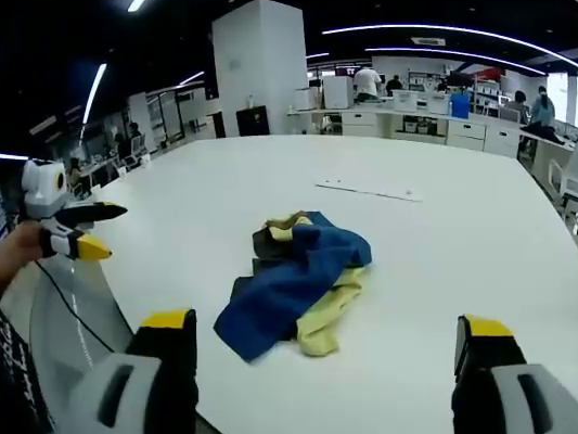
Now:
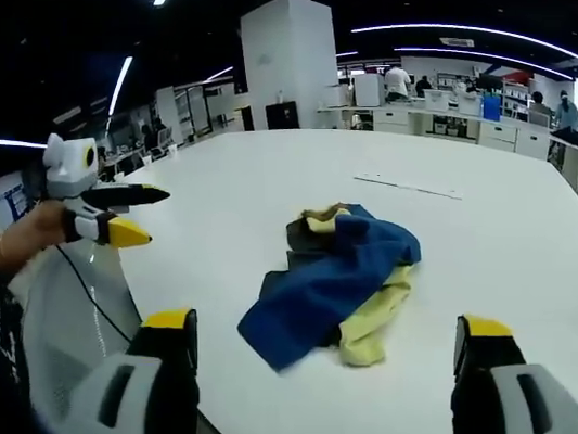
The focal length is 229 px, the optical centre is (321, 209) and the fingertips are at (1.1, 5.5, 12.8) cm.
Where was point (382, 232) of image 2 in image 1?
[333, 238]
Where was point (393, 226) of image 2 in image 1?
[344, 232]
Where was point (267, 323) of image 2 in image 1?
[238, 322]
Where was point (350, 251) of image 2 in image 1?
[304, 256]
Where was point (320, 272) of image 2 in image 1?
[280, 275]
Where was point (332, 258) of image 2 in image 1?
[290, 263]
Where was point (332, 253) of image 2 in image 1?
[290, 258]
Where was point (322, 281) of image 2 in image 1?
[282, 283]
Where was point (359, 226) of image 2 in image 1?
[312, 234]
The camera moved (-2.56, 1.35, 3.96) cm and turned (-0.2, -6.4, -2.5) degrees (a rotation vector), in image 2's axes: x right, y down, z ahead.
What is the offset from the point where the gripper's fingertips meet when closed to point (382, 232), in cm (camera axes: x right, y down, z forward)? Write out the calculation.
Match in image 1: (333, 238)
Lens distortion: too large to triangulate
Estimated depth ~ 28.1 cm
Right of the camera ~ 7.6 cm
Down from the camera ~ 3.0 cm
From the fingertips = (right, down, depth) - fingertips = (7.6, 3.0, 28.1) - (1.1, 5.5, 12.8) = (6.5, -2.5, 15.3) cm
Between the fingers? no
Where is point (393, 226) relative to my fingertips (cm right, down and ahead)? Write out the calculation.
Match in image 1: (344, 232)
Lens distortion: too large to triangulate
Estimated depth ~ 31.0 cm
Right of the camera ~ 10.0 cm
Down from the camera ~ 2.4 cm
From the fingertips = (right, down, depth) - fingertips = (10.0, 2.4, 31.0) - (1.1, 5.5, 12.8) = (8.9, -3.1, 18.2) cm
Between the fingers? no
